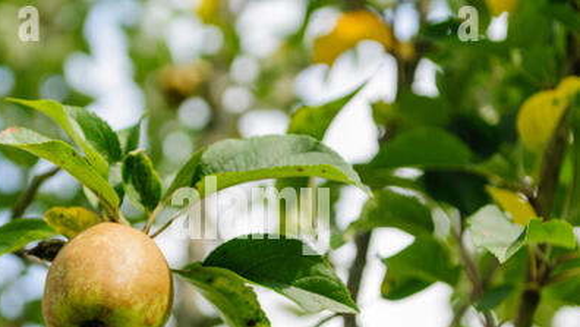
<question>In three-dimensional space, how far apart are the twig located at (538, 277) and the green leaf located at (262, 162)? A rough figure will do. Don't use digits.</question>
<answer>Twenty centimetres</answer>
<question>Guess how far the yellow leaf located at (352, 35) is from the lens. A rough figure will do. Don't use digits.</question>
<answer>Eighty-two centimetres</answer>
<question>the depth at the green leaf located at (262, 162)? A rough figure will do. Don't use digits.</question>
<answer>Fifty-three centimetres</answer>
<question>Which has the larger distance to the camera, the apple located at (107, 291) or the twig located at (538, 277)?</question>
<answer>The twig</answer>
